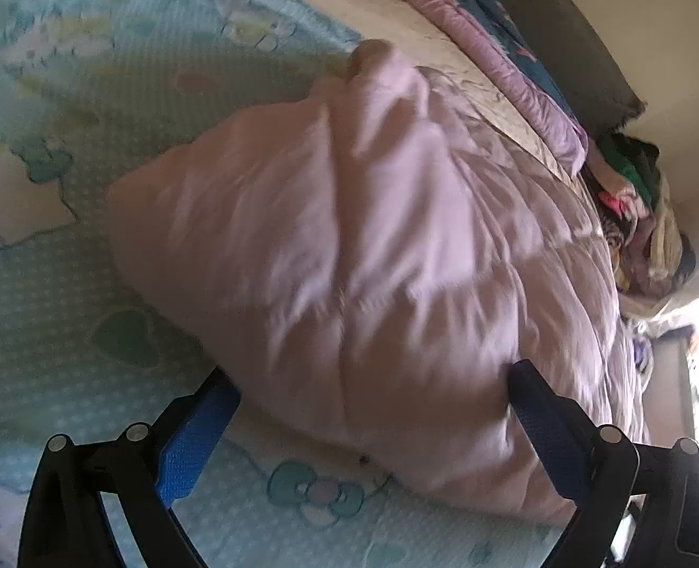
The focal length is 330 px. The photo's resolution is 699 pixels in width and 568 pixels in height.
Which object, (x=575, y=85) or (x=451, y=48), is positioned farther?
(x=575, y=85)

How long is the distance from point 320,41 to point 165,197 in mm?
284

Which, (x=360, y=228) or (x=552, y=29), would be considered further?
(x=552, y=29)

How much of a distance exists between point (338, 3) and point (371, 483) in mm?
580

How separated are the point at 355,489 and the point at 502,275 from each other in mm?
115

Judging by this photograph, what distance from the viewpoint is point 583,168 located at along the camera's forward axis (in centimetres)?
135.7

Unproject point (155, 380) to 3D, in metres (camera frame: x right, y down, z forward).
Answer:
(-0.073, 0.036, 0.104)

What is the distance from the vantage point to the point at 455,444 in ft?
0.315

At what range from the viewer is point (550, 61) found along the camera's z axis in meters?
1.169

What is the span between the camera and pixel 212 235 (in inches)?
3.06

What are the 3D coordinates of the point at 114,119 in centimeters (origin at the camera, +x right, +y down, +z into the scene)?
(-12.5, -8.4, 12.3)

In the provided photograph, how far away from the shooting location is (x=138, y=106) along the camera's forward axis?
13.4 centimetres

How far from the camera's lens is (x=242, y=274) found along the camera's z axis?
0.261 feet

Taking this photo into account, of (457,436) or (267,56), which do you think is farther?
(267,56)

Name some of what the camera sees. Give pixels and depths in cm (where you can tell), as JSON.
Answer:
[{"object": "puffy pink quilted jacket", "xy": [351, 265], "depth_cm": 8.8}, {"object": "dark headboard", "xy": [575, 57], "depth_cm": 110.5}, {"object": "light blue cartoon-print bedsheet", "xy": [54, 308]}]

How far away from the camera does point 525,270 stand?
133mm

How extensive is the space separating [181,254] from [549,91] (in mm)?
1270

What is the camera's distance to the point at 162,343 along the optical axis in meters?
0.111
